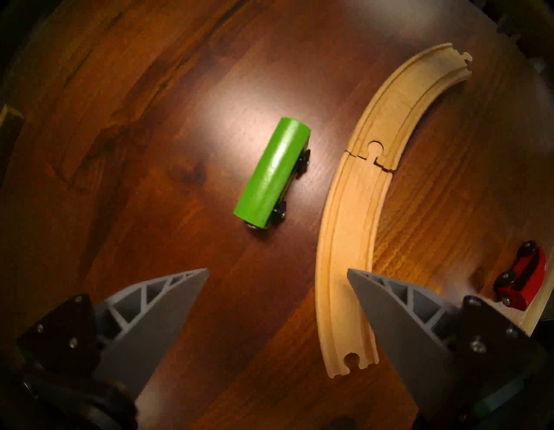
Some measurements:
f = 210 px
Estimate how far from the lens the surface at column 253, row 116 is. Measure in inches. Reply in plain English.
Relative to the camera, the surface at column 253, row 116 sits at a depth of 7in.
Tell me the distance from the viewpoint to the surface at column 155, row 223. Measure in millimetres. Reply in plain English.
The distance from the camera to the surface at column 155, row 223 is 171mm.
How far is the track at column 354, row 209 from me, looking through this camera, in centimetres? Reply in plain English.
The track at column 354, row 209 is at a depth of 15cm.
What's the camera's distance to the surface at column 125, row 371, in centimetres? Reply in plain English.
The camera sees the surface at column 125, row 371 at a depth of 5cm.
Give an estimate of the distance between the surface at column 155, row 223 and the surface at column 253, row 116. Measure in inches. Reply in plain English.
The 3D distance between the surface at column 155, row 223 and the surface at column 253, row 116 comes to 5in.
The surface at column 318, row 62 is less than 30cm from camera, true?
Yes.
